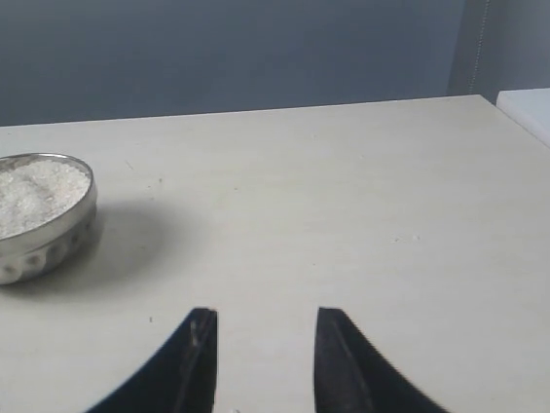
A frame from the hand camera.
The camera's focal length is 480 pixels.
What's the approach distance from the fingertips to the bowl at (20, 216)? (in cm) Number only.
25.3
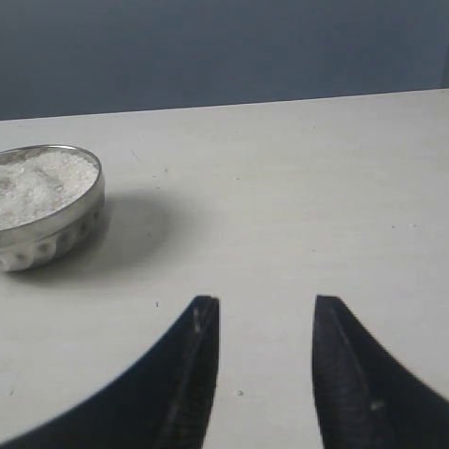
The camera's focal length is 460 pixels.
What's the approach distance from the fingertips to the bowl at (32, 207)? (in cm) Number only.
25.2
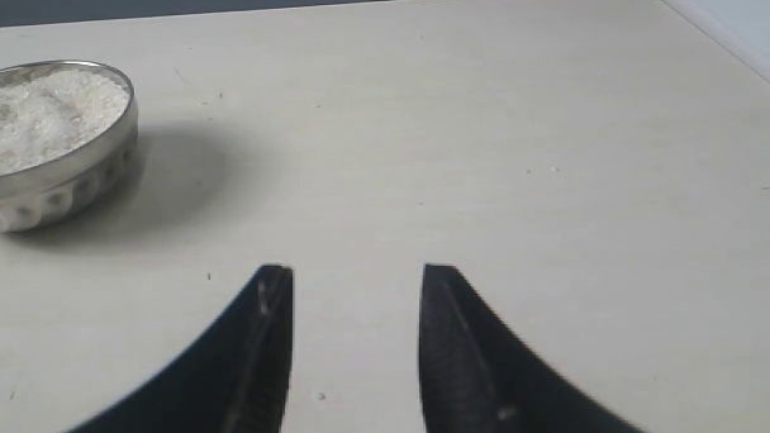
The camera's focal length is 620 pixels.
What's the approach distance from the fingertips to the bowl at (39, 147)? (in cm) Number only.
24.9
